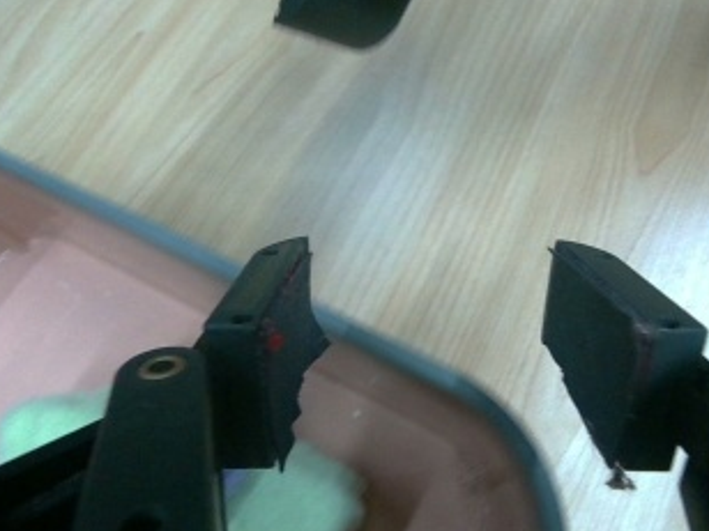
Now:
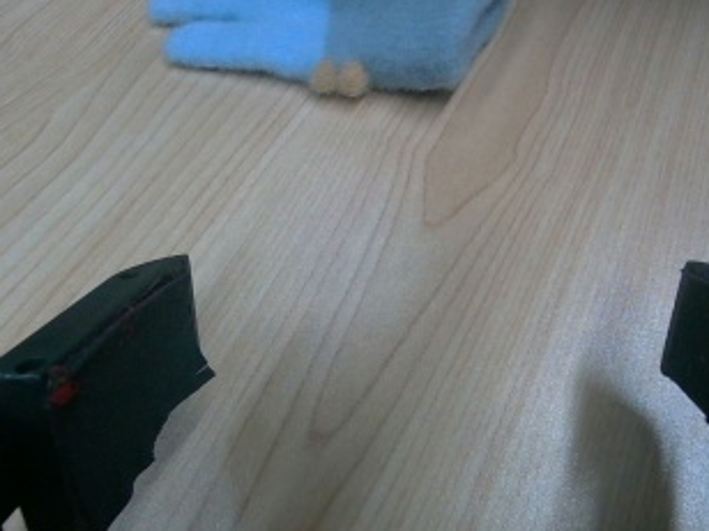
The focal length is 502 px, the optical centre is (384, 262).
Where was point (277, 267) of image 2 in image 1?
[559, 198]
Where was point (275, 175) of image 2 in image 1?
[542, 141]
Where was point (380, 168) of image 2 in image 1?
[607, 136]
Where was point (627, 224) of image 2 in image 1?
out of view
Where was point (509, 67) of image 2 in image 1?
[680, 62]
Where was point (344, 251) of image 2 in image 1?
[596, 188]
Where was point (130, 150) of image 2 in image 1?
[443, 123]
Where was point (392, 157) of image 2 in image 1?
[613, 128]
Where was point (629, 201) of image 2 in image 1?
out of view
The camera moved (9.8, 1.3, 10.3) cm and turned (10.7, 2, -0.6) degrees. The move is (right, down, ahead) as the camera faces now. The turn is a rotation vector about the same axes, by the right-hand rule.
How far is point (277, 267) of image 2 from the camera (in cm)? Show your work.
In image 1: (559, 198)
Lens distortion: small
Corrected for the turn = (559, 198) rotated by (-10.7, -2, 0.6) degrees = (539, 294)
Parallax in x = 539 - 277 = 262 px
Pixels from centre = 539 - 384 = 155 px
Depth = (focal length * move right - pixels from centre * move ahead) / parallax = (502 * 9.8 - 155 * 10.3) / 262 = (4919.6 - 1596.5) / 262 = 3323.1 / 262 = 12.7 cm
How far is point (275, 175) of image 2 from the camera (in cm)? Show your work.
In image 1: (542, 141)
Lens distortion: small
Corrected for the turn = (542, 141) rotated by (-10.7, -2, 0.6) degrees = (520, 239)
Parallax in x = 520 - 275 = 245 px
Pixels from centre = 520 - 384 = 136 px
Depth = (focal length * move right - pixels from centre * move ahead) / parallax = (502 * 9.8 - 136 * 10.3) / 245 = (4919.6 - 1400.8) / 245 = 3518.8 / 245 = 14.4 cm
